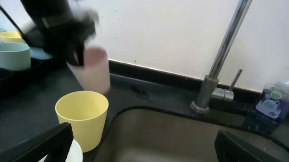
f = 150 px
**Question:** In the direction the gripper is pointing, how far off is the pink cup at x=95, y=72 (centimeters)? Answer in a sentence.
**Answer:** In the pointing direction, the distance still to close between the jaws and the pink cup at x=95, y=72 is 18.5 cm.

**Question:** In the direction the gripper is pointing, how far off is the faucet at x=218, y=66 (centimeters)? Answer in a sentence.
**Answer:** In the pointing direction, the distance still to close between the jaws and the faucet at x=218, y=66 is 26.7 cm.

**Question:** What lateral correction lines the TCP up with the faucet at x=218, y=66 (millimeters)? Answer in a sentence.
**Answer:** Seen from the wrist camera, the faucet at x=218, y=66 is offset from the fingertips by 176 mm right.

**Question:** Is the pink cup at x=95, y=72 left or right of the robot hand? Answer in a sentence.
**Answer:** To line up with the pink cup at x=95, y=72, the gripper must shift left.

